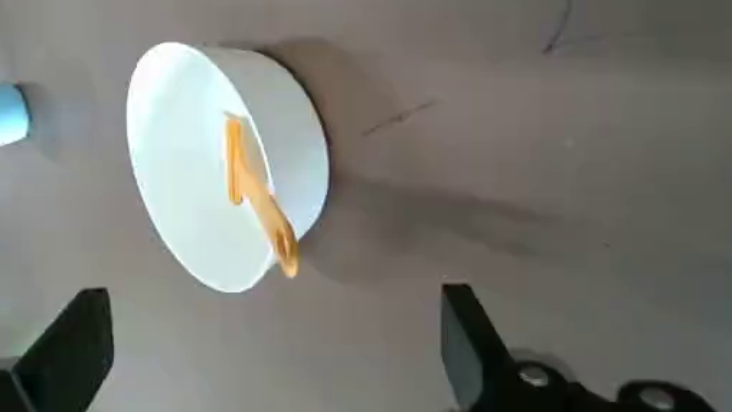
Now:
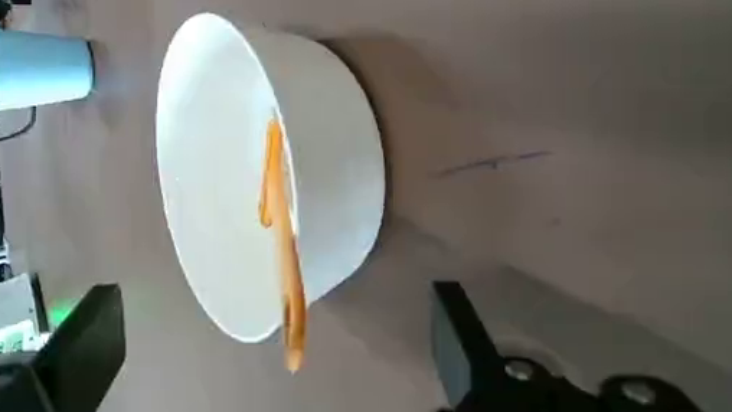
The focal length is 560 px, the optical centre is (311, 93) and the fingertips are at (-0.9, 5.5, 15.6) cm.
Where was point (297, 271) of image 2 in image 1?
[283, 214]
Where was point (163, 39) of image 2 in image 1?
[108, 71]
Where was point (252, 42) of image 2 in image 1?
[215, 59]
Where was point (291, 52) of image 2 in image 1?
[246, 62]
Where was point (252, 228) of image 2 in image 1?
[226, 207]
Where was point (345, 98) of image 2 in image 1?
[288, 90]
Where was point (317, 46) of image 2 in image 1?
[257, 54]
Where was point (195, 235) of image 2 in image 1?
[176, 223]
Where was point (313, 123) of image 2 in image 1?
[271, 112]
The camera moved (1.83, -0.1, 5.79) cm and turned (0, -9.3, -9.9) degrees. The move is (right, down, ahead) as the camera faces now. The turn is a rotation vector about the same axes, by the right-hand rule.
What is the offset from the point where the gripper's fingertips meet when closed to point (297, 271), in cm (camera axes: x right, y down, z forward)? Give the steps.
Same point in image 1: (283, 214)
Lens distortion: small
Corrected for the turn = (283, 214) rotated by (0, 9.3, 9.9) degrees = (353, 215)
Shift in x = 353 - 297 = 56 px
Pixels from centre = 353 - 311 = 42 px
Depth = (focal length * move right - pixels from centre * move ahead) / shift = (560 * 1.83 - 42 * 5.79) / 56 = (1024.8 - 243.18) / 56 = 781.62 / 56 = 14.0 cm
Right of the camera = (x - centre x) * depth / focal length = (297 - 311) * 14.0 / 560 = -0.3 cm
Down from the camera = (y - centre y) * depth / focal length = (271 - 93) * 14.0 / 560 = 4.5 cm
From the fingertips = (right, down, depth) - fingertips = (-0.3, 4.5, 14.0) - (-0.9, 5.5, 15.6) = (0.6, -1.0, -1.6) cm
Between the fingers? maybe
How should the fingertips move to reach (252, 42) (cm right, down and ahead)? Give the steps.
Same point in image 1: (215, 59)
Lens distortion: small
Corrected for the turn = (215, 59) rotated by (0, 9.3, 9.9) degrees = (314, 51)
Shift in x = 314 - 252 = 62 px
Pixels from centre = 314 - 311 = 3 px
Depth = (focal length * move right - pixels from centre * move ahead) / shift = (560 * 1.83 - 3 * 5.79) / 62 = (1024.8 - 17.37) / 62 = 1007.43 / 62 = 16.2 cm
Right of the camera = (x - centre x) * depth / focal length = (252 - 311) * 16.2 / 560 = -1.7 cm
Down from the camera = (y - centre y) * depth / focal length = (42 - 93) * 16.2 / 560 = -1.5 cm
From the fingertips = (right, down, depth) - fingertips = (-1.7, -1.5, 16.2) - (-0.9, 5.5, 15.6) = (-0.8, -7.0, 0.6) cm
Between the fingers? no
